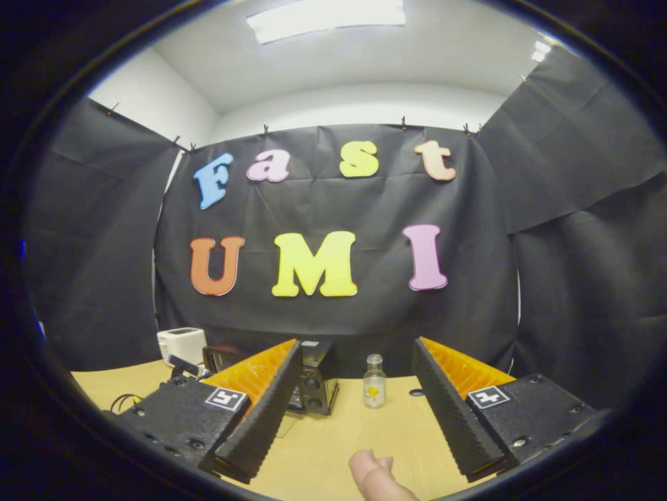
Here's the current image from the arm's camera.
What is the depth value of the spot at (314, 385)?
43.5 cm.

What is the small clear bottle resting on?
The small clear bottle is resting on the table.

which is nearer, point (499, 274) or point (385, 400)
Point (385, 400).

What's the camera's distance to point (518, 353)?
64.6 cm.

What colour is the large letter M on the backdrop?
The letter M is yellow.

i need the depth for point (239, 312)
89.9 cm.

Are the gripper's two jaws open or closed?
The gripper's two jaws are open.

